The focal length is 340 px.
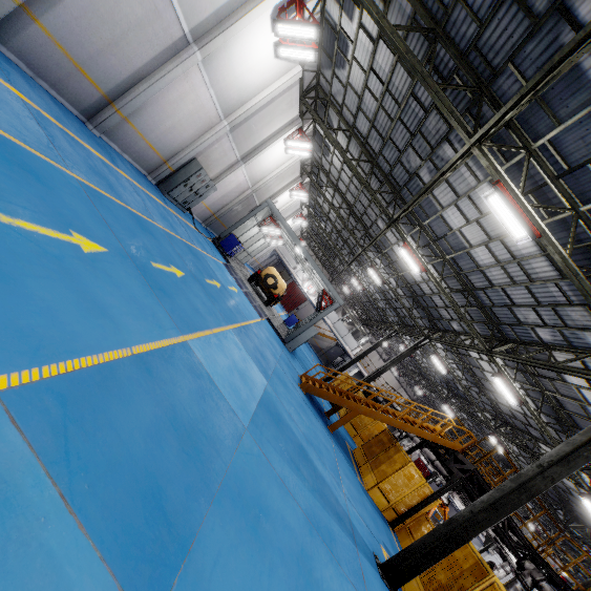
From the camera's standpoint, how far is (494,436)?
23.1 metres

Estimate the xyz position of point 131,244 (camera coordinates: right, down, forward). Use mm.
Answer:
(-3477, -1083, 6988)

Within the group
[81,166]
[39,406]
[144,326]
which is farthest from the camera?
[81,166]

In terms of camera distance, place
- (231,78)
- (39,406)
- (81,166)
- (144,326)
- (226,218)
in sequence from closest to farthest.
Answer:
(39,406), (144,326), (81,166), (231,78), (226,218)

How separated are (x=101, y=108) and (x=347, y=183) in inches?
584

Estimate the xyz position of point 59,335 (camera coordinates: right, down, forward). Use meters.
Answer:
(-2.37, 0.40, 3.26)

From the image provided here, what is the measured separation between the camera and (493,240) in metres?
12.3

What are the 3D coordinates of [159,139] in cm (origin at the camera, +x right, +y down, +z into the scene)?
(-527, -600, 1282)

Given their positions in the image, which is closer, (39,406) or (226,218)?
(39,406)

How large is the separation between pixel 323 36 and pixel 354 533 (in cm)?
1718

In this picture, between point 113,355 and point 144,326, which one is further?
point 144,326

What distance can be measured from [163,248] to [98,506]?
7.58 m

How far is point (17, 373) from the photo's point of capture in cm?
256

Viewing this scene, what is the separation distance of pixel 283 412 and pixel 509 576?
150 ft

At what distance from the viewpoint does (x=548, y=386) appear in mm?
15486

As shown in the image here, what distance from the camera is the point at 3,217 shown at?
12.0ft

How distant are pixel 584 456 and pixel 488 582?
3.71 metres

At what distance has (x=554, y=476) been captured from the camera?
813 cm

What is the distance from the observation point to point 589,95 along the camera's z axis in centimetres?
693

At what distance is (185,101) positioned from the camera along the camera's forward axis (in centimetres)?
1203

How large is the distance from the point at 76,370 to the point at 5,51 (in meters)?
8.62

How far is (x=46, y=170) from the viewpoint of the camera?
216 inches

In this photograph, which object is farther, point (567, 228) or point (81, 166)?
point (567, 228)
